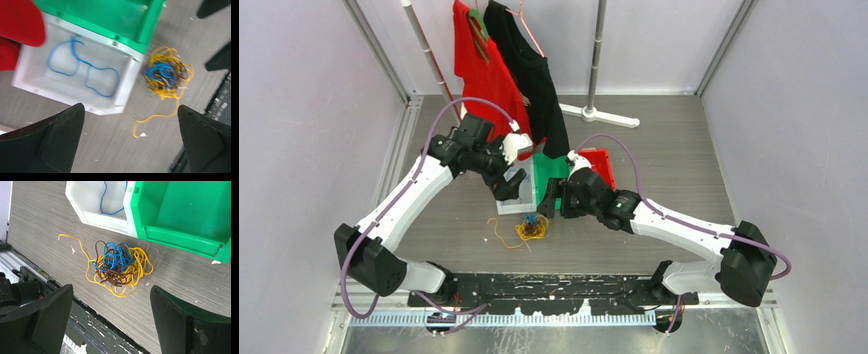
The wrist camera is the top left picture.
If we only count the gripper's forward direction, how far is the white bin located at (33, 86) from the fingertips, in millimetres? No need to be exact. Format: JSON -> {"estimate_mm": 74}
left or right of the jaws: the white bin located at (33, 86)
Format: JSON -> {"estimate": "left"}
